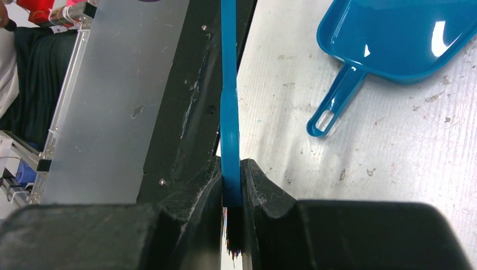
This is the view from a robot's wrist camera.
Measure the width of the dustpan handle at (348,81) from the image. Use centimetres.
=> About 2.1 centimetres
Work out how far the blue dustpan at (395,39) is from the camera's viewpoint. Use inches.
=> About 8.8 inches
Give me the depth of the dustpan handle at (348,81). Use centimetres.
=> About 22.7 centimetres
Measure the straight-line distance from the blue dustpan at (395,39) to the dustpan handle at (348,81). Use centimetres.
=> About 5.8 centimetres
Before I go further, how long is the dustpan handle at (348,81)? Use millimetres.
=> About 73 millimetres
